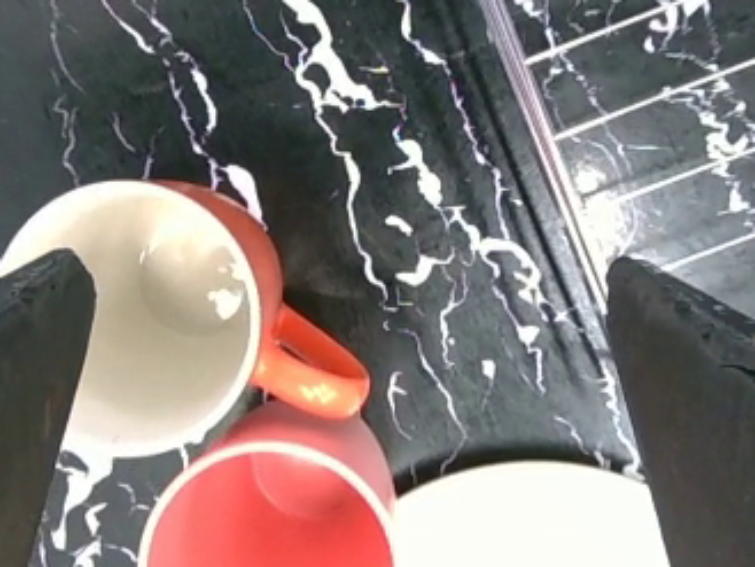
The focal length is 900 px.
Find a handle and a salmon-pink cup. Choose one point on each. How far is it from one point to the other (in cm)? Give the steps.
Handle: pixel (324, 384), depth ≈ 27.7 cm
Salmon-pink cup: pixel (269, 540), depth ≈ 33.6 cm
Difference in the image plane ≈ 7.8 cm
Depth difference = 33.6 - 27.7 = 5.9 cm
Straight-line distance = √(difference in the image plane² + depth difference²) = √(7.8² + 5.9²) = 9.8 cm
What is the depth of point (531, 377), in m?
0.359
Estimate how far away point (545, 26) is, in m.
0.360
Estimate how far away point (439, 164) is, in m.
0.362
